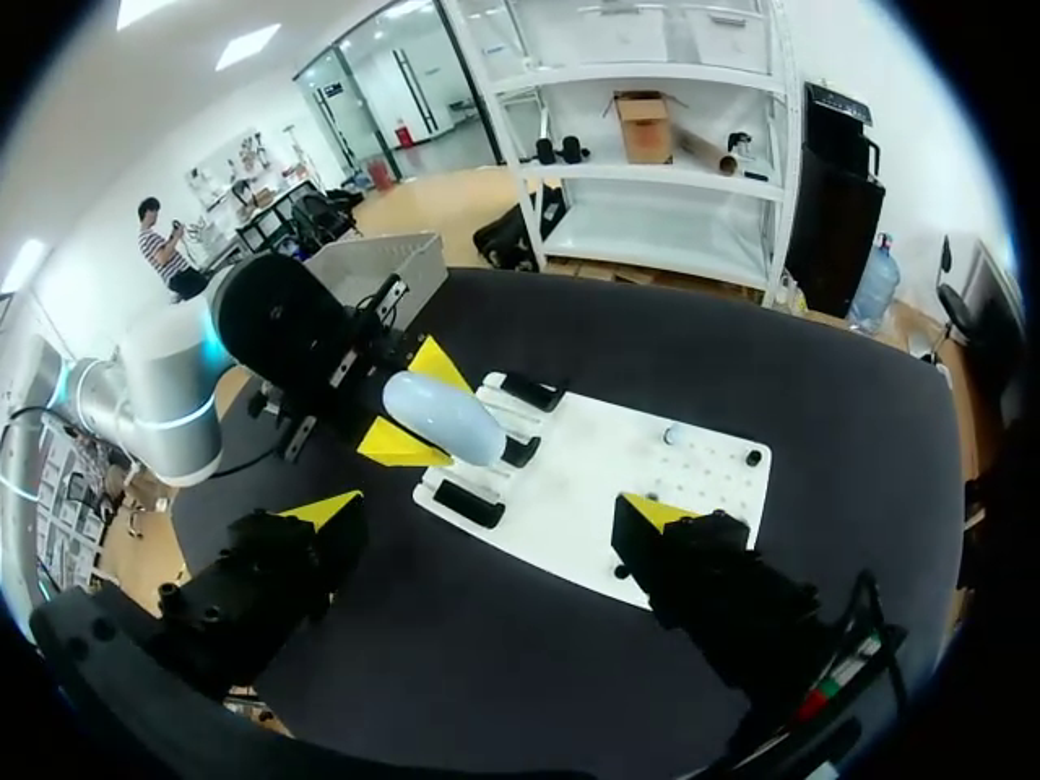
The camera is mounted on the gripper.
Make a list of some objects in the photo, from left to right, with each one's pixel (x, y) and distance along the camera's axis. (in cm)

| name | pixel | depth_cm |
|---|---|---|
| white storage box | [355, 270] | 65.1 |
| black backpack | [504, 242] | 168.6 |
| white pegboard tray | [558, 519] | 25.8 |
| cardboard box | [566, 267] | 162.4 |
| black dumbbell | [572, 151] | 115.1 |
| cardboard box | [593, 270] | 154.4 |
| cardboard box | [621, 273] | 148.1 |
| cardboard box | [645, 129] | 91.0 |
| white metal shelf | [686, 169] | 94.1 |
| white metal shelf | [696, 242] | 132.8 |
| cardboard tube | [706, 151] | 91.5 |

